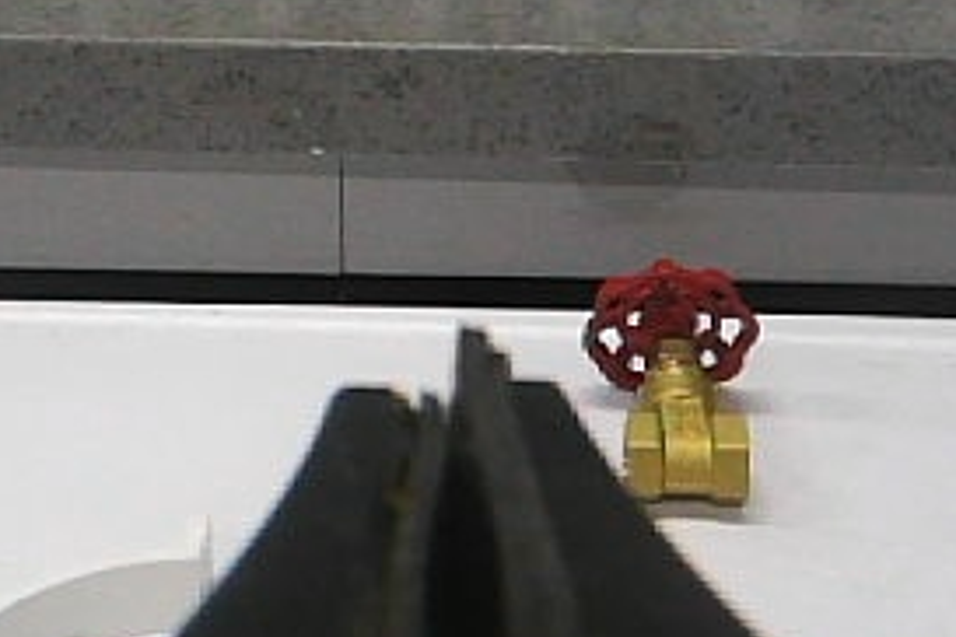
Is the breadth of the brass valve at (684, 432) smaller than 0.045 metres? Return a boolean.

true

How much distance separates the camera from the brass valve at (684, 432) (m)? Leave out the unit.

0.477

